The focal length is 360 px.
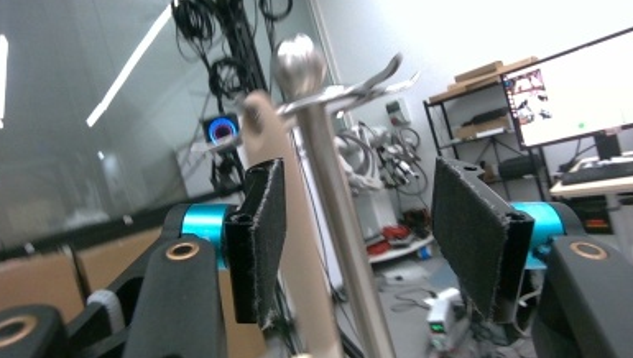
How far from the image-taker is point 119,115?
267.0 centimetres

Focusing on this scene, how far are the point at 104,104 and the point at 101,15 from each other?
0.696m

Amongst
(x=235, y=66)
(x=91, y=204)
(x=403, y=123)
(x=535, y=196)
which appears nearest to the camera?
(x=235, y=66)

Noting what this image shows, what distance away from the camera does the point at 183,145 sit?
2.931 metres

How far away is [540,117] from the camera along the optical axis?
153.9 centimetres

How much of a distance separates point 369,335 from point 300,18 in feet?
12.874

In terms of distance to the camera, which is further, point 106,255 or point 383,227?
point 383,227

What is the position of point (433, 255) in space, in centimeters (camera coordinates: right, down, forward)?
(96.0, 62.7, 292.1)

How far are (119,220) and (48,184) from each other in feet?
5.470

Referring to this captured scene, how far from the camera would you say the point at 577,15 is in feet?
7.949

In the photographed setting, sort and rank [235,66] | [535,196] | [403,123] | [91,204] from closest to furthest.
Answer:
[235,66], [91,204], [535,196], [403,123]

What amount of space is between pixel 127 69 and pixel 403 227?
257.0cm

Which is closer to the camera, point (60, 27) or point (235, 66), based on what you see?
point (235, 66)

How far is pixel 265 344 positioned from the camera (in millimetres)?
2153

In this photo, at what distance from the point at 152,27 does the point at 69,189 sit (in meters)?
1.442

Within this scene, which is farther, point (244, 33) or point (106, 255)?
point (106, 255)

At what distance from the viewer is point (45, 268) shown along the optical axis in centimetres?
156.7

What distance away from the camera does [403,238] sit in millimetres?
3016

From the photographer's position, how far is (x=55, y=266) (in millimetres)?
1594

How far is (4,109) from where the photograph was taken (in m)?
2.260

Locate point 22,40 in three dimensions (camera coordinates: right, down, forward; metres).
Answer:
(-1.940, -0.918, 2.370)

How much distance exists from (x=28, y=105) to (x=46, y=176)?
47.4cm

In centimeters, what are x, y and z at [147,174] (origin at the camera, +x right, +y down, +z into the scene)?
(-128.3, -3.2, 273.2)
